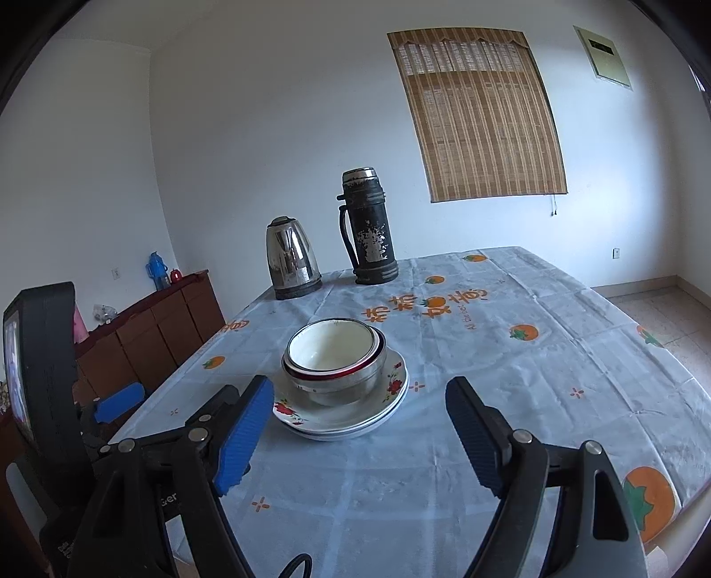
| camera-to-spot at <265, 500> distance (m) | 0.22 |
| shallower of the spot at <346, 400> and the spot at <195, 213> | spot at <346, 400> |
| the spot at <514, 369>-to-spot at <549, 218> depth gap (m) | 1.38 |
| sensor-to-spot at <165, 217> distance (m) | 2.28 |
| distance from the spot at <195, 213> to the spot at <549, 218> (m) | 3.15 |
